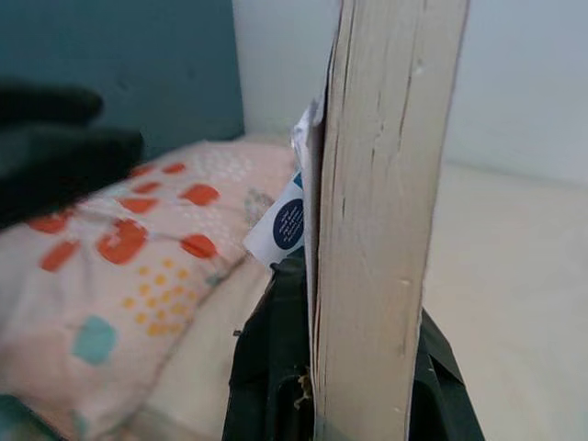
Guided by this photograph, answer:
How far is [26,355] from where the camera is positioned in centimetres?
45.5

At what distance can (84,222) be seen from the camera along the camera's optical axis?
55.6 centimetres

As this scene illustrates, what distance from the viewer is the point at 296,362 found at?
0.066 metres

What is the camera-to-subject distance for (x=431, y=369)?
6.8 centimetres

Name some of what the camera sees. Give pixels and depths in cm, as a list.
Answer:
- pillow (138,276): 51.2 cm

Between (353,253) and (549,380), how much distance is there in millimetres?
542

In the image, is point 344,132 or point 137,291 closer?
point 344,132

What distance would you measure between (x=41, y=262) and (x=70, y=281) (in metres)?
0.062

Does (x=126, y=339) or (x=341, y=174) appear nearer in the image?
(x=341, y=174)

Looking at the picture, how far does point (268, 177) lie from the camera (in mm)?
738

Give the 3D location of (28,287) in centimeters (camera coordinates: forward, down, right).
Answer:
(49.7, 9.4, -35.5)

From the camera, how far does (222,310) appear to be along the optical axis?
0.598m

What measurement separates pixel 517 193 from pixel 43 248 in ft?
3.029

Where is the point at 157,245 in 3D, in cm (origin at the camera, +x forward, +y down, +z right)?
(54.9, 4.2, -20.0)

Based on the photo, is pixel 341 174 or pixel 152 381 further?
pixel 152 381

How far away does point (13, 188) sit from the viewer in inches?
4.29

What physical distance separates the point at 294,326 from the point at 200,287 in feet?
1.744

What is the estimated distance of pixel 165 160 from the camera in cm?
78.6
